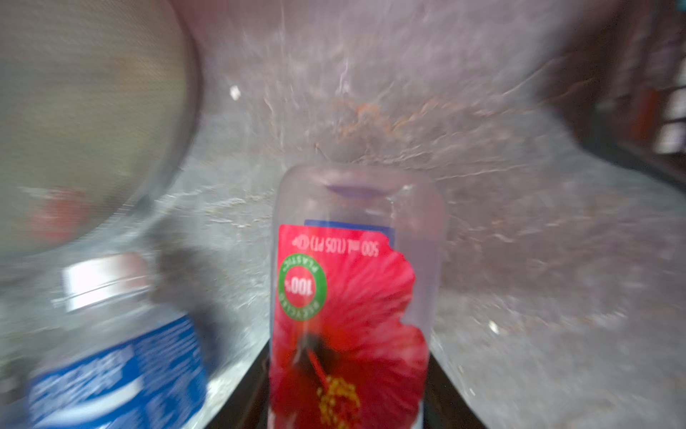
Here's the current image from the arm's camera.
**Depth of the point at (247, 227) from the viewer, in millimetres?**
approx. 167 millimetres

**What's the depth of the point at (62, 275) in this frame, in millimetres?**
approx. 168 millimetres

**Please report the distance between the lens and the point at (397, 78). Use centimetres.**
approx. 17.4 centimetres

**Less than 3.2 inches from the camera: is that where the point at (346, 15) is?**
nope

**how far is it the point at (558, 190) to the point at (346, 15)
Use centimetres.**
approx. 19.0 centimetres

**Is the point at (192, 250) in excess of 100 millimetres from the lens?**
yep

